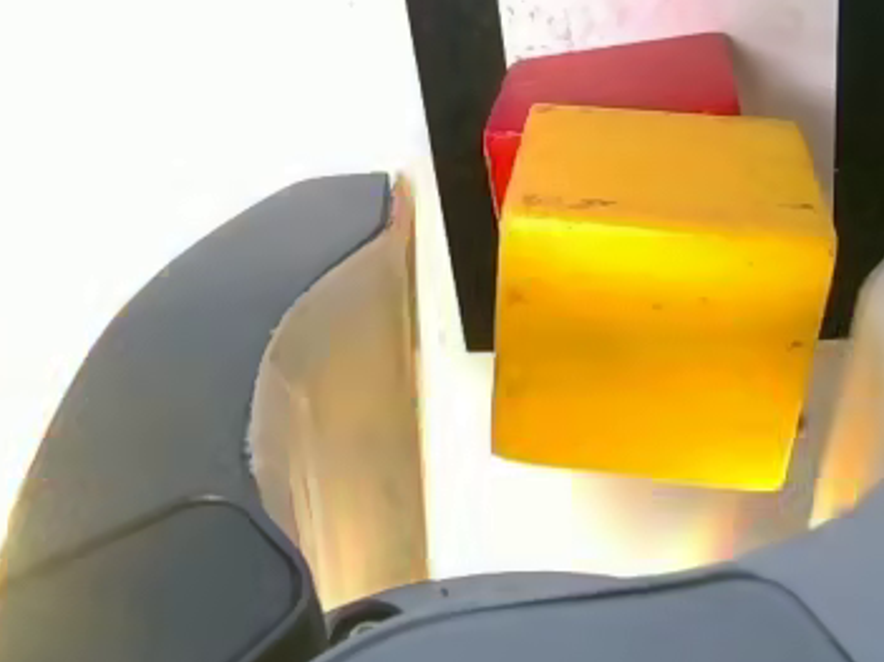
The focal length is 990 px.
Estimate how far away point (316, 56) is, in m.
0.203
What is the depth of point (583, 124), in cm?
14.4
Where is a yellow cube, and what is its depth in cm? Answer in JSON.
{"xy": [666, 237], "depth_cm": 11.8}
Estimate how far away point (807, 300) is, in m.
0.118
